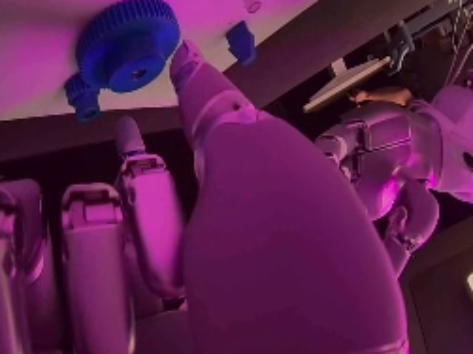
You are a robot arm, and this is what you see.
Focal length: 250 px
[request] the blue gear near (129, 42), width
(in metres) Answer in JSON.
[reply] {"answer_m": 0.057}
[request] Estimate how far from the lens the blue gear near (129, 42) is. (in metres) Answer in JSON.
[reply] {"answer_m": 0.126}
